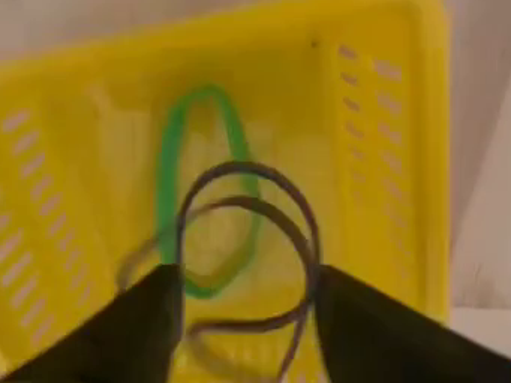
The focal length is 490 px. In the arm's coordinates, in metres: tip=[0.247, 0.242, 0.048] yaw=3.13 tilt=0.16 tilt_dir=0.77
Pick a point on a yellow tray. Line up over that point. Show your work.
Yellow tray: pixel (30, 213)
Where the gripper would land: (257, 189)
Offset right in the image ≈ -0.061 m
Offset up in the image ≈ 0.002 m
Image right, in the arm's axes = (cos(yaw), sin(yaw)) = (cos(3.13), sin(3.13)) = (-1.000, 0.012)
Image up, in the arm's axes = (-sin(yaw), cos(yaw)) = (-0.012, -1.000)
Move = offset right * image right + offset up * image up = -0.061 * (-1.000, 0.012) + 0.002 * (-0.012, -1.000) = (0.061, -0.003) m
Target = tip + move = (0.247, 0.242) + (0.061, -0.003) = (0.308, 0.239) m
Distance to move = sqrt(0.061^2 + (-0.003)^2) = 0.061 m
Lined up to begin with (within 0.02 m)? 0.061 >= 0.02, so no
